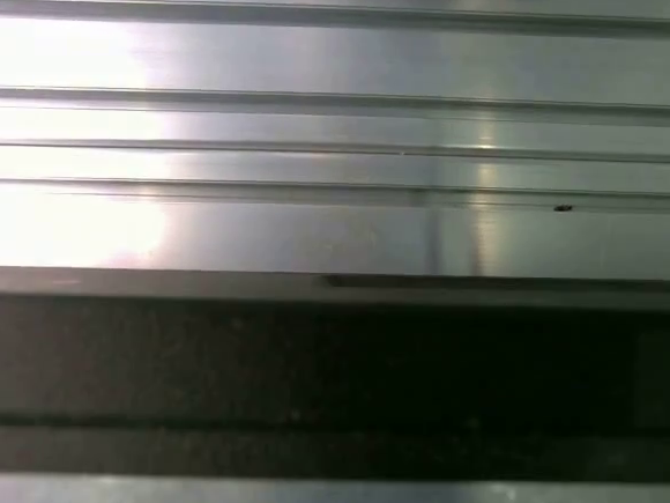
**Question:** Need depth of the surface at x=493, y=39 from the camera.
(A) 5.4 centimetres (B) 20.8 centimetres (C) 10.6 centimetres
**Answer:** (B)

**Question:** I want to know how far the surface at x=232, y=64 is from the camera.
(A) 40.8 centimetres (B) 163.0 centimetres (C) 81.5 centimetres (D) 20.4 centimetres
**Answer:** (D)

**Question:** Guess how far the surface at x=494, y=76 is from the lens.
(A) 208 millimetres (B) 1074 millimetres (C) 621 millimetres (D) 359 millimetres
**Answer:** (A)

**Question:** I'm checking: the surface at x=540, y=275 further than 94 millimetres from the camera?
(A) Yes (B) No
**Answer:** (A)

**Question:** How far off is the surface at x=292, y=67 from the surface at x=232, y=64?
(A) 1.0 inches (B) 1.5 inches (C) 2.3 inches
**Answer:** (A)

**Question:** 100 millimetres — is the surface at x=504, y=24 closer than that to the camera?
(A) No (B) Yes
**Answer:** (A)

